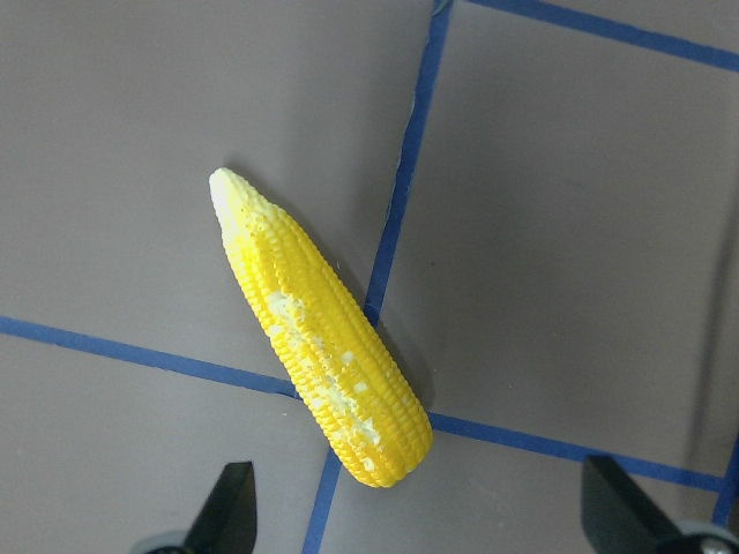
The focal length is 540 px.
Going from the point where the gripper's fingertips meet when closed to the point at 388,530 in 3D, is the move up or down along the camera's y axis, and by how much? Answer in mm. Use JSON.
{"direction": "down", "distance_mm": 97}

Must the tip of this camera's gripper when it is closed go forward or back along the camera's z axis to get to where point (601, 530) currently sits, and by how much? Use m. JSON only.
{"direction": "back", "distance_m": 0.027}

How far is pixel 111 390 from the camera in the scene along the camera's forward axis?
1.031ft

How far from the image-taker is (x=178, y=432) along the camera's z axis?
1.046 feet

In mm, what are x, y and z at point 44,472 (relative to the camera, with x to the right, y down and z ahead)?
(-195, 115, 318)

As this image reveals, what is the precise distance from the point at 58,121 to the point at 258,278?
14.8cm

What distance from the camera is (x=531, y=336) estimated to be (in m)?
0.319

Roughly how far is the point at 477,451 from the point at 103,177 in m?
0.271

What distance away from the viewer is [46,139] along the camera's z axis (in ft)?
0.975

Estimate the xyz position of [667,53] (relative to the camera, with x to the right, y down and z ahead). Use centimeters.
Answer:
(16.9, -12.9, 30.5)

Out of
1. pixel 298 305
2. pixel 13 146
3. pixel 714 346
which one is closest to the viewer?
pixel 298 305

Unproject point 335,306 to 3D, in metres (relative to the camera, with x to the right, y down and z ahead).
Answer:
(-0.019, 0.014, 0.273)

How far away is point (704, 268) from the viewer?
318 mm

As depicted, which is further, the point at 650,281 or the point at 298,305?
the point at 650,281

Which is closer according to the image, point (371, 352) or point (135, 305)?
point (371, 352)

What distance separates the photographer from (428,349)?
31.8 cm

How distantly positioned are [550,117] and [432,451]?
0.209 metres

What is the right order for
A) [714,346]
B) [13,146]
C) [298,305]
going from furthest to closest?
[714,346]
[13,146]
[298,305]

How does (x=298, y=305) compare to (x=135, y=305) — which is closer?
(x=298, y=305)

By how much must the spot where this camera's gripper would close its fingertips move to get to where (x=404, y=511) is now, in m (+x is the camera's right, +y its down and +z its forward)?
(0.007, 0.085, 0.168)

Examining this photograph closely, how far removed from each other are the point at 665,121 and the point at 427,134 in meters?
0.138

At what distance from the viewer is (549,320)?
0.319 metres

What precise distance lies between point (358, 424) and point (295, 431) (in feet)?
0.213

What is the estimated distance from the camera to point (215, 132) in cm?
30.1

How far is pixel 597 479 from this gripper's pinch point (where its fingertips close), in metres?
0.052

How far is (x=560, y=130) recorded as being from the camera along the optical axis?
1.008 ft

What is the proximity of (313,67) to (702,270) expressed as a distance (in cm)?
25.7
